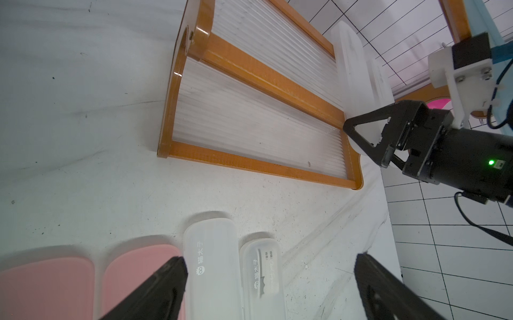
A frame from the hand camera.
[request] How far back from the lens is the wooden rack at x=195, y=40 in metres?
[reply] 0.138 m
